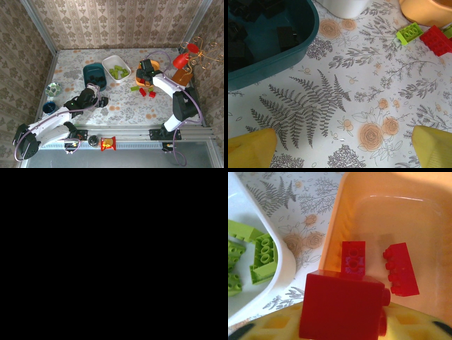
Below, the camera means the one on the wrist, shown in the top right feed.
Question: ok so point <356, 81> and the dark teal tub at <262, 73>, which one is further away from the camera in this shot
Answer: Point <356, 81>

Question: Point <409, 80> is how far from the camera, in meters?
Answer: 0.264 m

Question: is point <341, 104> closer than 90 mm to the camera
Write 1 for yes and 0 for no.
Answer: 0

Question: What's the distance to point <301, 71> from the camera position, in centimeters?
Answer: 20.6 cm

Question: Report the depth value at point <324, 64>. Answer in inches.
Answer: 8.7 in

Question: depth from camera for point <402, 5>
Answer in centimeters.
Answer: 31.0 cm

